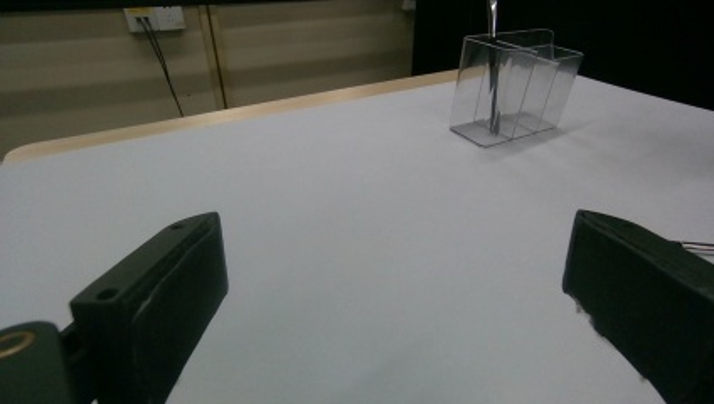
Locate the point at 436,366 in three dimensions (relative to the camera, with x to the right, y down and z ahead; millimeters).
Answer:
(40, 83, 184)

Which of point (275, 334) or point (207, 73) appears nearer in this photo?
point (275, 334)

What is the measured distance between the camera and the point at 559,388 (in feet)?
0.579

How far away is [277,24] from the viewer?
144.5 cm

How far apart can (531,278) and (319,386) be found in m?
0.150

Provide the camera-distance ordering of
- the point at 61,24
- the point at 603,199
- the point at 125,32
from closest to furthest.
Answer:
the point at 603,199
the point at 61,24
the point at 125,32

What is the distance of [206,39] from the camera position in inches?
52.48

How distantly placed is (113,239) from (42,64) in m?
1.246

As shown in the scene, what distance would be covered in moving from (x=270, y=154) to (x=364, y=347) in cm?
22.8

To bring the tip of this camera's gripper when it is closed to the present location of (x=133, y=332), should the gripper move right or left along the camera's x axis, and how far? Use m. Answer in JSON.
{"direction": "left", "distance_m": 0.043}

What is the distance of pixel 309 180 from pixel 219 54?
1286mm

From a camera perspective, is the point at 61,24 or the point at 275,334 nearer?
the point at 275,334

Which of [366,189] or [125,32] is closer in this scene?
[366,189]

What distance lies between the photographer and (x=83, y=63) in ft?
3.801

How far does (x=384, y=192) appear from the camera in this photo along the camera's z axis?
0.311m

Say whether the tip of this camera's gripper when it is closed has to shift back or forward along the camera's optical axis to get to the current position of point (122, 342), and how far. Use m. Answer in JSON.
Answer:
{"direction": "back", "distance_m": 0.059}

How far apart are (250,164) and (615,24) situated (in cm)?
91.3

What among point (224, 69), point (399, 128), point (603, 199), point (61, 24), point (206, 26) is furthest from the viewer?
point (224, 69)

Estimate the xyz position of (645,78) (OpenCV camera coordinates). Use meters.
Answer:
(0.634, -0.274, 0.797)

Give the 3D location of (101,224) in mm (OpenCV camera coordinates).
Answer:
(-187, 16, 265)

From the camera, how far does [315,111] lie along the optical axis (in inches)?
17.84

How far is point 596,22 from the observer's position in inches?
33.75

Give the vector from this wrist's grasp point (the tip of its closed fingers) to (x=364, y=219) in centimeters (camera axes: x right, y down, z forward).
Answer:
(-0.4, 0.6, 16.7)

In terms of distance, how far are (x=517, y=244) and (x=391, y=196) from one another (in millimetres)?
105

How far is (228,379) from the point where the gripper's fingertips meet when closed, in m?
0.122

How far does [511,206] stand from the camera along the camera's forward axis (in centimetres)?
30.1

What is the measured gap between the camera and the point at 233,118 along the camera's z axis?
0.483 m
